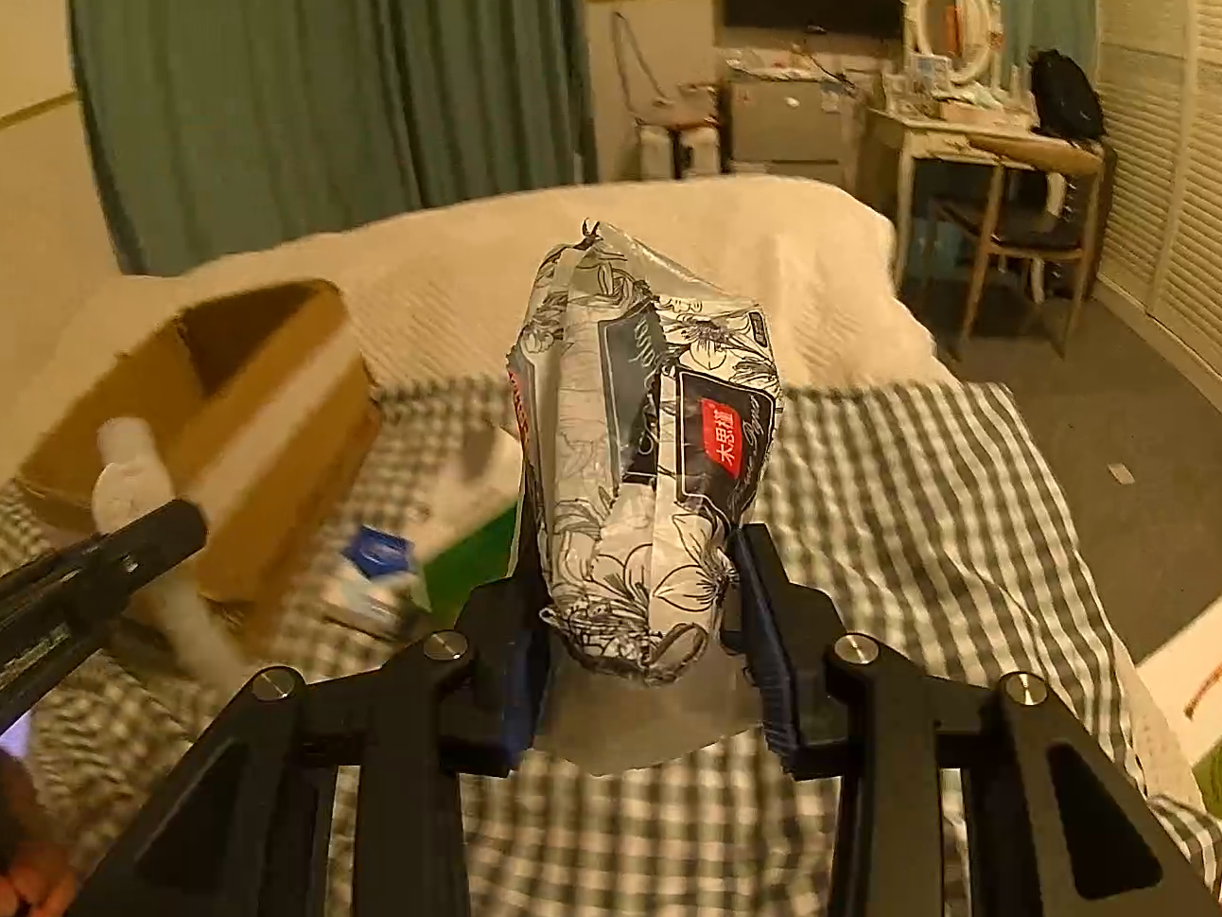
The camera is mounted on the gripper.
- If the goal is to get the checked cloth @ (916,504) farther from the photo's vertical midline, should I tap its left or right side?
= left
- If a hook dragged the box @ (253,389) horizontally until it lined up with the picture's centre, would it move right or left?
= right
